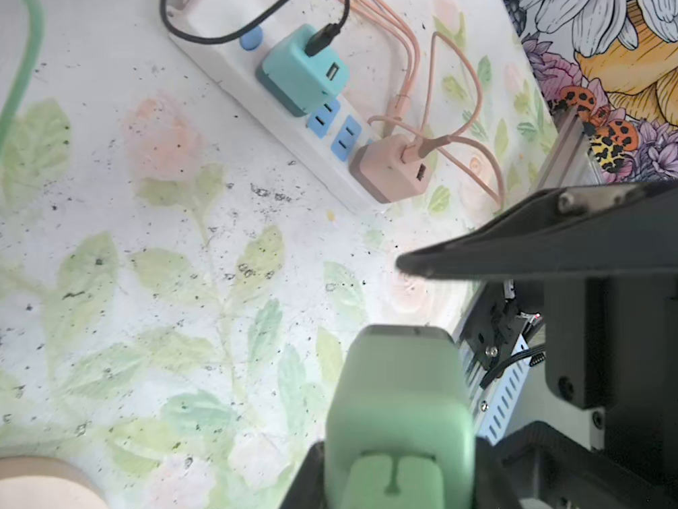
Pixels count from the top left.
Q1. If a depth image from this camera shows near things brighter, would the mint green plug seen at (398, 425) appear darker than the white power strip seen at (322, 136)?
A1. No

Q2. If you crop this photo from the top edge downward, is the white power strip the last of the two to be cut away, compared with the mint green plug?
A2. No

